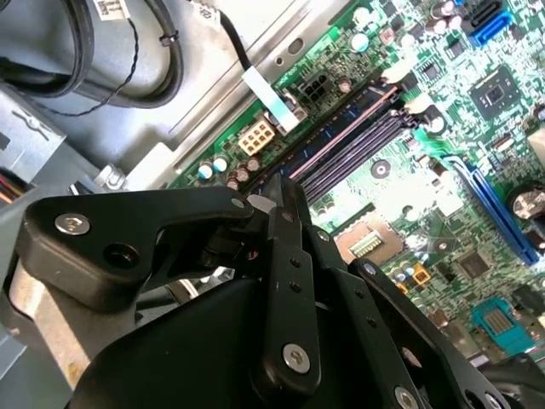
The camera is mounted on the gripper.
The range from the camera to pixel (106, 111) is 19.9 cm.
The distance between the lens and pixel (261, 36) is 18.3 cm.
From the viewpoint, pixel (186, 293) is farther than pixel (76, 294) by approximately 18.0 cm.
